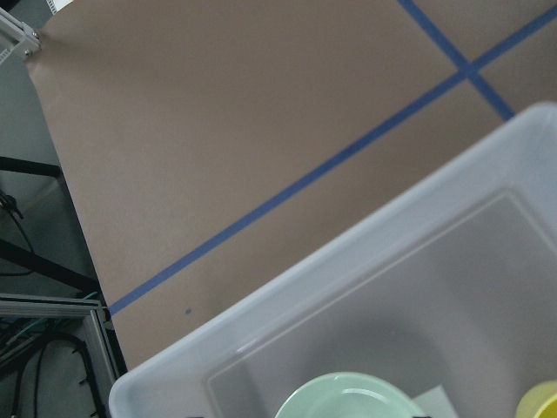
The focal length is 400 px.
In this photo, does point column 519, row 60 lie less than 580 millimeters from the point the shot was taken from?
yes
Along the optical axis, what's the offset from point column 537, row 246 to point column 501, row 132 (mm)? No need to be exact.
-70
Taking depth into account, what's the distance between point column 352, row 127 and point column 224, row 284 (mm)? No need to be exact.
184
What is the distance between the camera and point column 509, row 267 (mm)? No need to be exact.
297
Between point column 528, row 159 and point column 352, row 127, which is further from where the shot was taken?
point column 352, row 127
